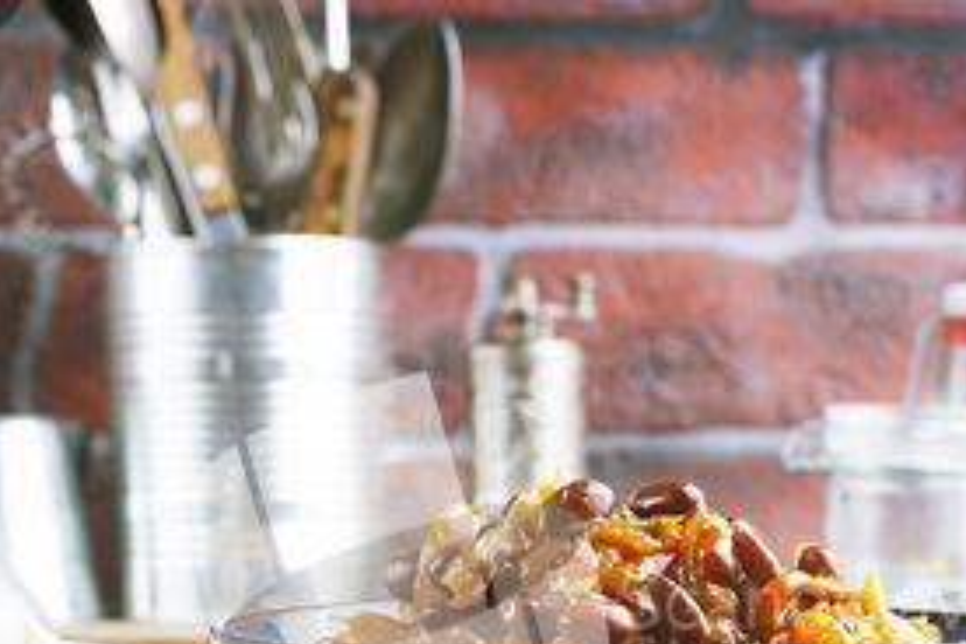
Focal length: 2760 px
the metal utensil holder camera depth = 86.4 centimeters.
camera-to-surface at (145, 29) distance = 84.4 centimeters.
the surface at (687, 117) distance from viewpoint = 100.1 centimeters.
